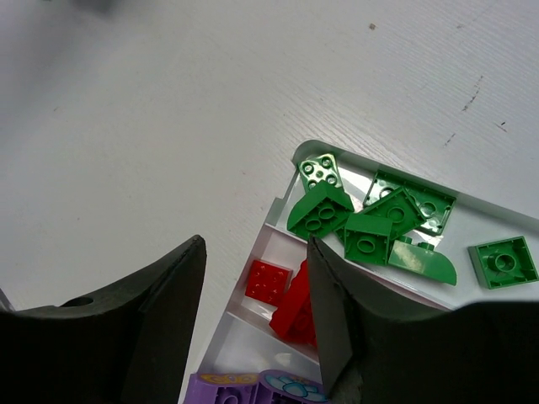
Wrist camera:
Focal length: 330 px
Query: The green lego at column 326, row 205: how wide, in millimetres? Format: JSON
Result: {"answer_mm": 37}
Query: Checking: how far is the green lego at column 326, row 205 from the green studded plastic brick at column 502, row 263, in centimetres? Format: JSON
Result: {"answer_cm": 13.2}
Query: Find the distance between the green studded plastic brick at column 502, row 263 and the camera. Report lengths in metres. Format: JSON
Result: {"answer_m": 0.234}
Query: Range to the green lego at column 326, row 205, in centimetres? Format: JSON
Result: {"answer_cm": 25.9}
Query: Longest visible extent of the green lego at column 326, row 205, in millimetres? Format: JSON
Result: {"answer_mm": 53}
